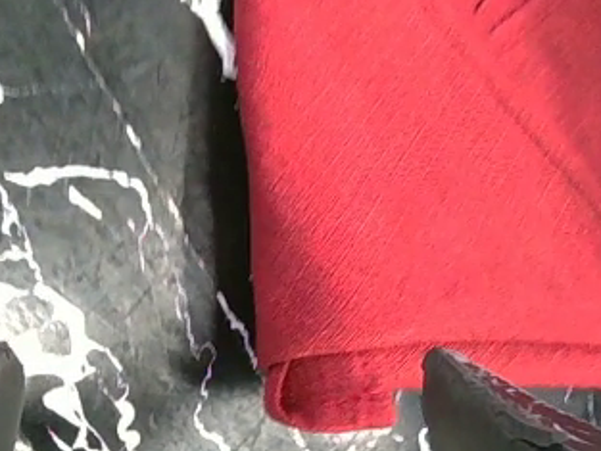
### Could you estimate how far point <409, 242> is from the camera?
21.6cm

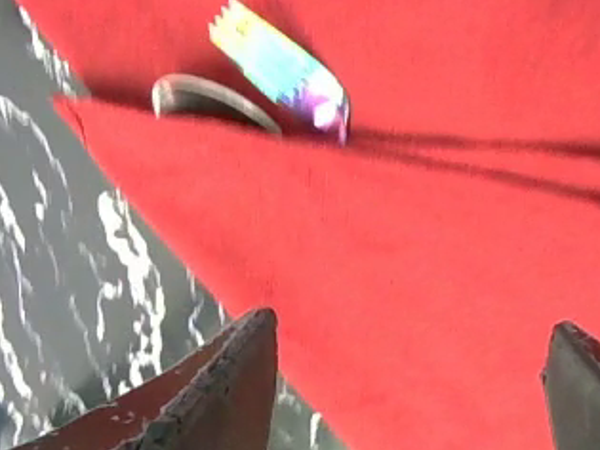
### Could you estimate how far point <347, 187> is from the camera?
29.2cm

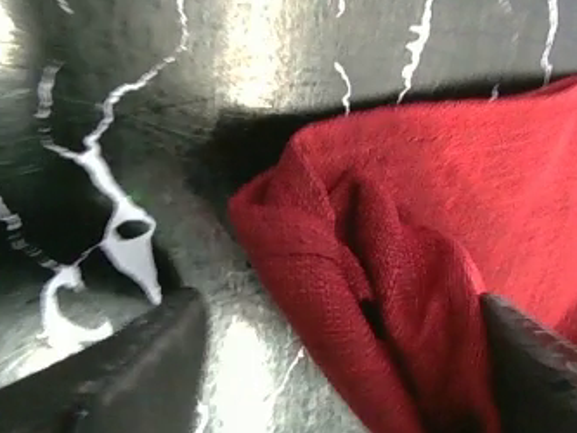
### Could you estimate how far point <397, 340> is from the camera?
14.4cm

